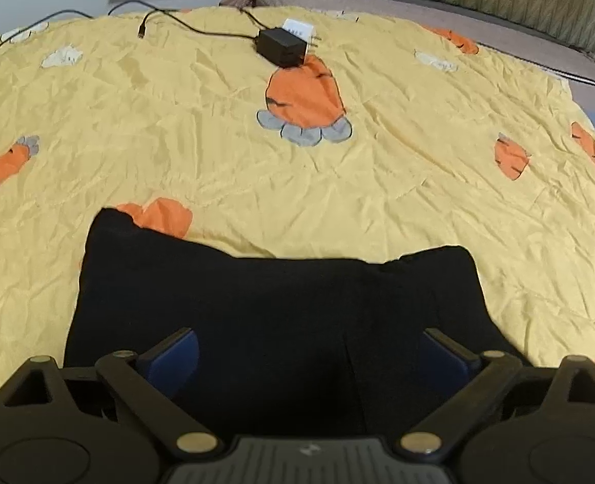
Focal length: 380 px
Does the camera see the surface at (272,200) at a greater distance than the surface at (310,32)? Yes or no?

No

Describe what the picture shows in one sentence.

A piece of black cloth lies on a wrinkled yellow sheet with orange and grey patterns, with a black power adapter and cables at the far side and parts of a dark gripper along the bottom edge.

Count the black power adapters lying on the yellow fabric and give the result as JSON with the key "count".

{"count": 1}

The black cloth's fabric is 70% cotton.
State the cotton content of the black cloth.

The black cloth is 70% cotton.

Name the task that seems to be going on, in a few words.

Folding a dark garment

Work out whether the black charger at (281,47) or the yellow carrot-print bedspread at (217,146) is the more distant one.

The black charger

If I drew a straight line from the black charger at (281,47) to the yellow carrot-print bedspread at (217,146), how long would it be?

Around 8.1 inches

